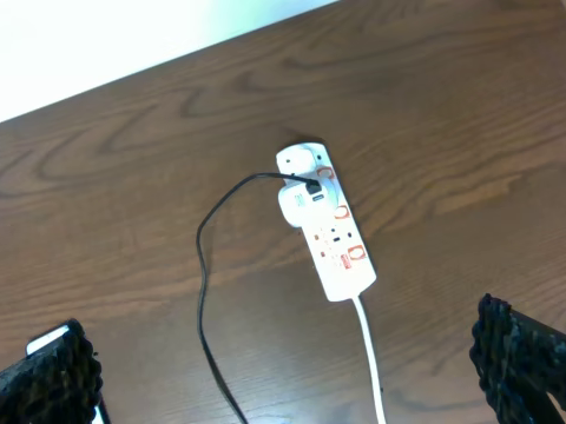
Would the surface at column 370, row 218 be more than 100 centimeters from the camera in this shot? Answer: no
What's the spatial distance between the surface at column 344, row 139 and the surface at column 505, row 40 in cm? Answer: approximately 26.5 centimeters
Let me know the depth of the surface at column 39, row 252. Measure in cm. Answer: approximately 53.7 centimeters
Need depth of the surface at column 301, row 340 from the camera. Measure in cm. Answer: approximately 48.1 centimeters
